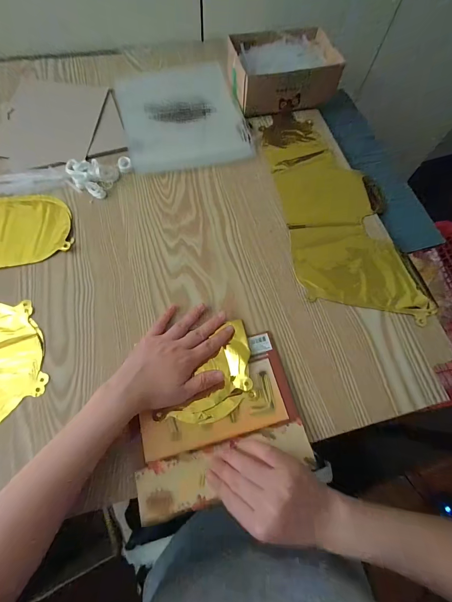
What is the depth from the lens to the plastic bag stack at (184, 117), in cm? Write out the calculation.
Edge pixels: (124, 131), (239, 107)
Real size across the line of sight ≈ 21.3 cm
Apparent size = √((239 − 124)² + (131 − 107)²) = 117 px
Focal length ≈ 280 px
Distance = focal length × real size ÷ apparent size = 280 × 21.3 ÷ 117 = 51.0 cm
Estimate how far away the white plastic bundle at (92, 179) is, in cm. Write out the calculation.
Edge pixels: (65, 172), (120, 172)
Real size across the line of sight ≈ 8.7 cm
Apparent size = 120 − 65 = 55 px
Distance = focal length × real size ÷ apparent size = 280 × 8.7 ÷ 55 = 44.3 cm
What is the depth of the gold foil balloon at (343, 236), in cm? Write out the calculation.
Edge pixels: (283, 113), (395, 313)
Real size across the line of sight ≈ 37.7 cm
Apparent size = √((395 − 283)² + (313 − 113)²) = 229 px
Distance = focal length × real size ÷ apparent size = 280 × 37.7 ÷ 229 = 46.1 cm
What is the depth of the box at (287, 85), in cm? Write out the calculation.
Edge pixels: (227, 65), (345, 65)
Real size across the line of sight ≈ 22.1 cm
Apparent size = 345 − 227 = 118 px
Distance = focal length × real size ÷ apparent size = 280 × 22.1 ÷ 118 = 52.4 cm
